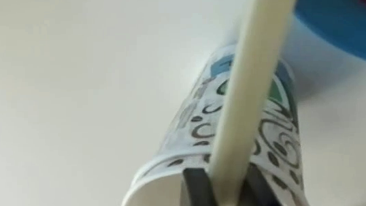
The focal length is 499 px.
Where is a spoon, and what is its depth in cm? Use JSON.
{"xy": [252, 81], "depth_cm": 14.1}
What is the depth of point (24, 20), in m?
0.34
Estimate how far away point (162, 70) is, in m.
0.33
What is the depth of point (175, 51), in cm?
31.9
